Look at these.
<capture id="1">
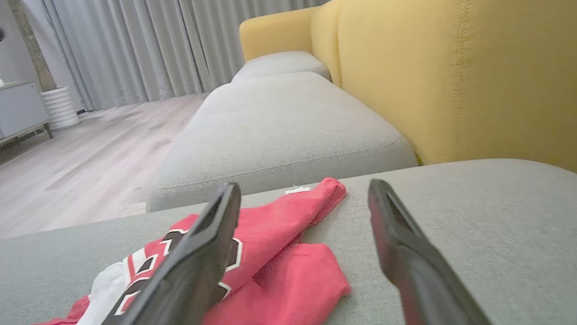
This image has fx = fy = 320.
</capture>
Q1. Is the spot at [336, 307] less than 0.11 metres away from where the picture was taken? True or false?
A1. False.

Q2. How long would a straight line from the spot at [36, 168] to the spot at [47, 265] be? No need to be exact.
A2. 2.1 metres.

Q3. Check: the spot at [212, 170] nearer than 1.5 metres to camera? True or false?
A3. True.

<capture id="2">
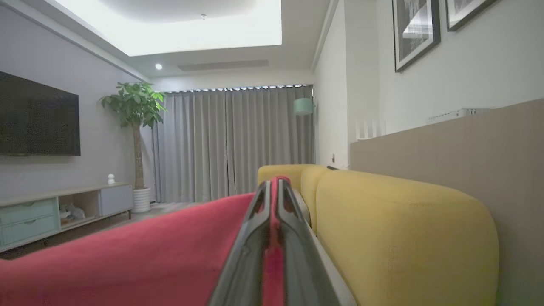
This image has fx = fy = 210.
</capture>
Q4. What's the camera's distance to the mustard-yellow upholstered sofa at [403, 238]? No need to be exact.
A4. 0.5 metres.

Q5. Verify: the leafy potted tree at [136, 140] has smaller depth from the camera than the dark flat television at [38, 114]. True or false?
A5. False.

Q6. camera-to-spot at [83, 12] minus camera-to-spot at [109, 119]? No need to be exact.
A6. -0.6 metres.

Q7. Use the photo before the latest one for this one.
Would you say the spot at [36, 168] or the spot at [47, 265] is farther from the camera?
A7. The spot at [36, 168].

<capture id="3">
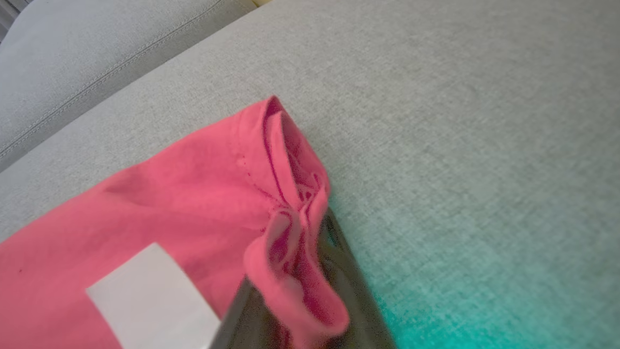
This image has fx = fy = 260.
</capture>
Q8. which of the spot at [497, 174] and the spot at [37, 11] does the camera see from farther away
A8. The spot at [37, 11].

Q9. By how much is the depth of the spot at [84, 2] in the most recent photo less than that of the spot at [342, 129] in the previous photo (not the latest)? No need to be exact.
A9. 1.4 metres.

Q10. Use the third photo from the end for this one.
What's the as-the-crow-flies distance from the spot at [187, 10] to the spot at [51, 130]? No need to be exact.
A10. 1.7 metres.

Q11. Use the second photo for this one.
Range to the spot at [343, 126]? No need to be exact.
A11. 1.9 metres.

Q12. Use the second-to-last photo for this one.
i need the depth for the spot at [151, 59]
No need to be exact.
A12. 3.2 metres.

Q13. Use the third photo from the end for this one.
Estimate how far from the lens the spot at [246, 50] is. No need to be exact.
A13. 2.8 metres.

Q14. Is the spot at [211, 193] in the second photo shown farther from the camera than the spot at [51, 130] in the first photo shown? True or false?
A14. True.

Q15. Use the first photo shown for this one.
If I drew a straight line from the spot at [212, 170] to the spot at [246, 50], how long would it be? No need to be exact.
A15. 2.4 metres.

